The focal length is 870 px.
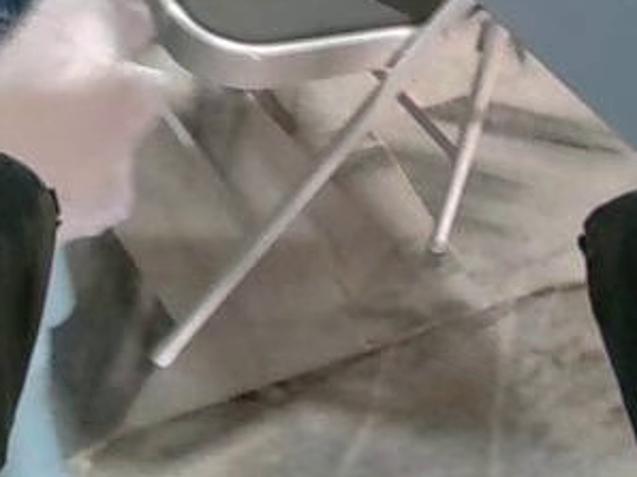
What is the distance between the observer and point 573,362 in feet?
3.746

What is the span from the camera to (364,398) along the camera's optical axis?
3.387 feet

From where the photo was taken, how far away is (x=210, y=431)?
3.152ft

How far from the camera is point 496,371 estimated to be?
1.103 metres

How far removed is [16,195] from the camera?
0.294 ft

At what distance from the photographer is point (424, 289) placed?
3.808 ft

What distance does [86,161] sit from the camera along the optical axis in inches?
16.55

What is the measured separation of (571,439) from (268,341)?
14.71 inches

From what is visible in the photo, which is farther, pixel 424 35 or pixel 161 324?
pixel 161 324

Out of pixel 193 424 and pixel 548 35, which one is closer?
pixel 548 35

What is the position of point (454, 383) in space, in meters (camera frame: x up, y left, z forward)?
(-0.173, -0.162, 1.076)

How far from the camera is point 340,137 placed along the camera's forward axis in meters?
0.875

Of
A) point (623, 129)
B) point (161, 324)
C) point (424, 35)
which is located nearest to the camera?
point (623, 129)

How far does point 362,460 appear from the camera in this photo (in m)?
0.982

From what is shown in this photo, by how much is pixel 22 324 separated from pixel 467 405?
3.313ft

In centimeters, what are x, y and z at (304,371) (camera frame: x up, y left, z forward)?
(-15.4, 1.7, 103.7)

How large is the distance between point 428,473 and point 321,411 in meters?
0.134

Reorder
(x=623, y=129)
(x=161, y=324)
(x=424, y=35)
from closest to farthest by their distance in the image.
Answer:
1. (x=623, y=129)
2. (x=424, y=35)
3. (x=161, y=324)

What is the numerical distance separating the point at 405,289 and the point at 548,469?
0.274m

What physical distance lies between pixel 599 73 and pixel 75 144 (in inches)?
9.51

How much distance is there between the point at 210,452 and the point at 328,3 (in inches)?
19.08

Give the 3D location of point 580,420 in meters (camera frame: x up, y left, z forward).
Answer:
(-0.216, -0.312, 1.085)
